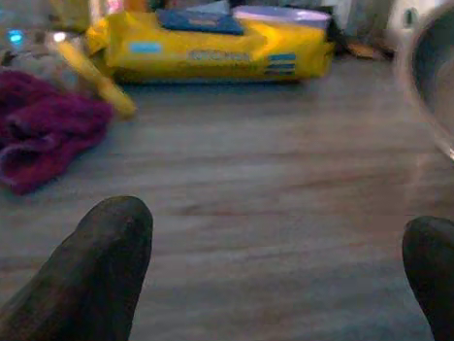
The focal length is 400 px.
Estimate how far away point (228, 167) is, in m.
0.26
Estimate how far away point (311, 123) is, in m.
0.33
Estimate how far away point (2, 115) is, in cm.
24.4
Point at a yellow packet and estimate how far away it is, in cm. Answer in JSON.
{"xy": [144, 51], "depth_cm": 36.5}
